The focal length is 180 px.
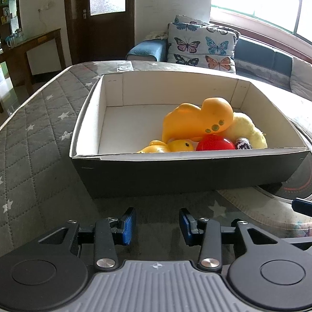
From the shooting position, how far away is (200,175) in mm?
166

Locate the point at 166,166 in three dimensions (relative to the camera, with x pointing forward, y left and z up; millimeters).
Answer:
(149, -9, -9)

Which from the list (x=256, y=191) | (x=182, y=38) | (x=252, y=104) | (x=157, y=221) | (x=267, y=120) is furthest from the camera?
(x=182, y=38)

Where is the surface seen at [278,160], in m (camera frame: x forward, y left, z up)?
(0.161, -0.134, -0.002)

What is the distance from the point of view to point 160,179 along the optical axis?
0.17m

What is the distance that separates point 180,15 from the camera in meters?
1.28

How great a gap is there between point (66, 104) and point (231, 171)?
334mm

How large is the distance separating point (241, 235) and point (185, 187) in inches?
4.34

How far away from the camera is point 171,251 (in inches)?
6.02

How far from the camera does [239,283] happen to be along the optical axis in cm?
4.3

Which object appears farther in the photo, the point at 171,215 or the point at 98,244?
the point at 171,215

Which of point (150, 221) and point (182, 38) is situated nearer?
point (150, 221)

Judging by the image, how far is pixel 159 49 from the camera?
1171 millimetres

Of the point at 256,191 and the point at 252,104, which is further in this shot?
the point at 252,104

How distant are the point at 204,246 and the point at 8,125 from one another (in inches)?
17.09

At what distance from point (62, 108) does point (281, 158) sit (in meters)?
0.38

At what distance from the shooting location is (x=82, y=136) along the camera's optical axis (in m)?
0.16

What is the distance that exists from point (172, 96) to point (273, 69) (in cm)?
178.9

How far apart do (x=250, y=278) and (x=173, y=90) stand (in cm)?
29.3

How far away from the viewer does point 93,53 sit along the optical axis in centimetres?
186.8

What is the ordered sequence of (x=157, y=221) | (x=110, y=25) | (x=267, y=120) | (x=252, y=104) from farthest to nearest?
1. (x=110, y=25)
2. (x=252, y=104)
3. (x=267, y=120)
4. (x=157, y=221)

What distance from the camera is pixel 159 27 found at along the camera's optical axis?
5.036 ft

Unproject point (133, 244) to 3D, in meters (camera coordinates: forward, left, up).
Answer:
(0.157, 0.023, -0.085)
